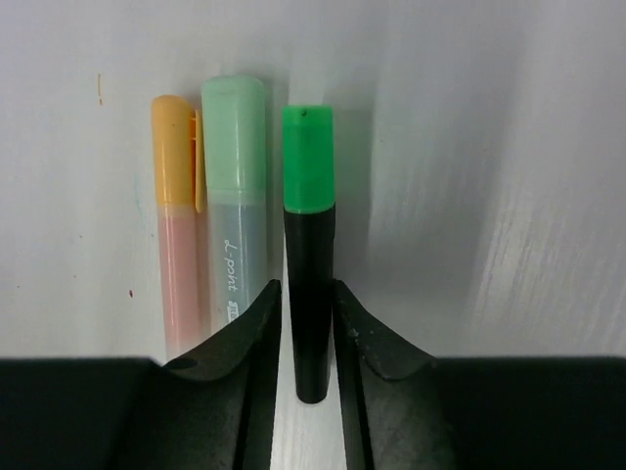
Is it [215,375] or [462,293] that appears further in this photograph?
[462,293]

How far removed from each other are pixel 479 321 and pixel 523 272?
23 mm

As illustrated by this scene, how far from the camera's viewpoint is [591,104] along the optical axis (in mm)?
113

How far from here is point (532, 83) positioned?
11.7 cm

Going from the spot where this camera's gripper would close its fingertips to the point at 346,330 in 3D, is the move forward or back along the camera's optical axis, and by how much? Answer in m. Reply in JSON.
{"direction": "back", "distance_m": 0.052}

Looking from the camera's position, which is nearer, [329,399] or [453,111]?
[453,111]

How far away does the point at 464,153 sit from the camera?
128 millimetres

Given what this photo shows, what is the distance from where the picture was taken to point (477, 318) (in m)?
0.137

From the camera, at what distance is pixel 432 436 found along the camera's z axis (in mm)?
42

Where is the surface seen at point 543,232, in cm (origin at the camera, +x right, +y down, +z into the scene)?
(7.6, -0.1, 12.4)

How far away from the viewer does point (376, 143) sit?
137mm

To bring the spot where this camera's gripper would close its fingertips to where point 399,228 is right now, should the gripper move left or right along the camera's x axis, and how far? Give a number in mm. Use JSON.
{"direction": "right", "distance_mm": 34}

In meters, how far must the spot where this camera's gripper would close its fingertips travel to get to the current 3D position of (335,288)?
0.014

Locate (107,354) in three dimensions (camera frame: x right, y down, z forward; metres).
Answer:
(-0.111, 0.064, 0.205)

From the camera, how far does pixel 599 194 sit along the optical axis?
11.7cm

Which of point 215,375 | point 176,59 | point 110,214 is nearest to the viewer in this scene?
point 215,375

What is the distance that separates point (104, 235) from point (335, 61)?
0.139 metres

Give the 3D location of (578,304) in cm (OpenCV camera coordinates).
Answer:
(8.8, 2.2, 12.5)

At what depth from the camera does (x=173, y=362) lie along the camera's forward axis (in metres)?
0.075

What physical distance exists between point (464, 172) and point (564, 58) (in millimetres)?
43

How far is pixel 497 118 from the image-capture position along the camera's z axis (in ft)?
0.401

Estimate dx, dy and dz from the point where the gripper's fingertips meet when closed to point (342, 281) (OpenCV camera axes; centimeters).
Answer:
(1.4, -0.3, 0.2)

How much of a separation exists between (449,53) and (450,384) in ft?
0.388

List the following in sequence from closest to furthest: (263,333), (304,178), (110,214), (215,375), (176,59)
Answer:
(215,375)
(263,333)
(304,178)
(176,59)
(110,214)

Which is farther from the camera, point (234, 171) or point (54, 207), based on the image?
point (54, 207)

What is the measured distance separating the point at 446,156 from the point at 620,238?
5.9cm

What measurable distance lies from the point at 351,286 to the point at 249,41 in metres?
0.102
